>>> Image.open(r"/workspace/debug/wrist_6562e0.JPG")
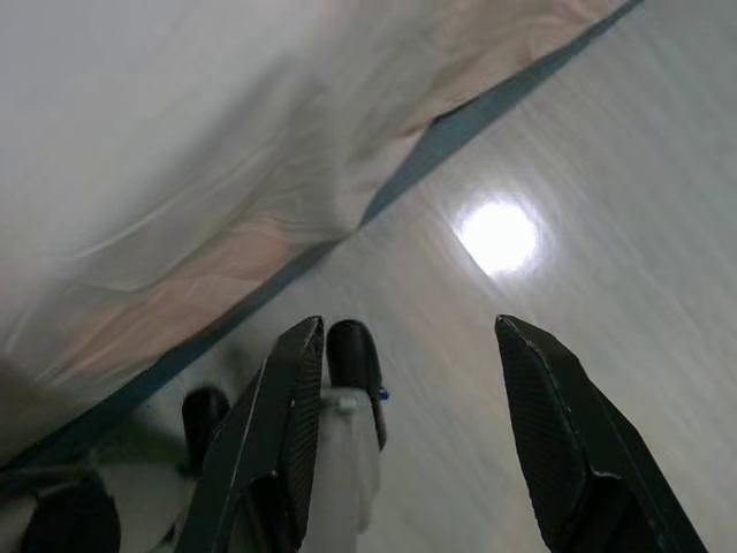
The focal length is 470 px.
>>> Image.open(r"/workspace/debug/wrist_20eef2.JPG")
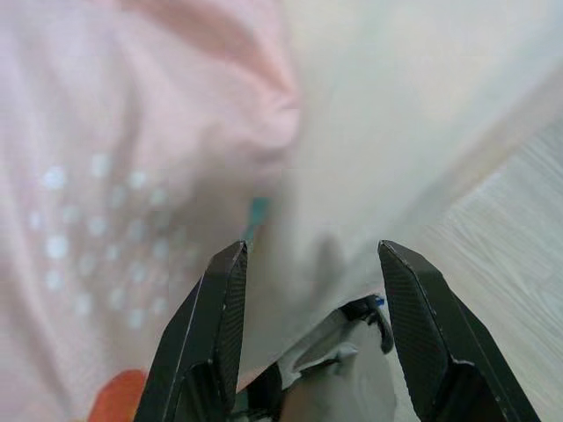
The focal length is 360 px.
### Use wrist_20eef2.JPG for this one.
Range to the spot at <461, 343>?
Roughly 69 mm.

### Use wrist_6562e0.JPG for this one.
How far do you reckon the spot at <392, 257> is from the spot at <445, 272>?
Approximately 76 mm.

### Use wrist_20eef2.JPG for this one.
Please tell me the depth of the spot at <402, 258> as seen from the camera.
94 mm.

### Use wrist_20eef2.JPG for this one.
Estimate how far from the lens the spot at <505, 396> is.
Maybe 62 mm.

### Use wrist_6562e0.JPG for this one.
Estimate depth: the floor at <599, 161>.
It's roughly 650 mm from the lens.

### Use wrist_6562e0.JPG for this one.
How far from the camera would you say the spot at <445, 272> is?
That's 645 mm.

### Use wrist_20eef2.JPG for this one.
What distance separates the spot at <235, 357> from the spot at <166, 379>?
Straight line: 21 mm.

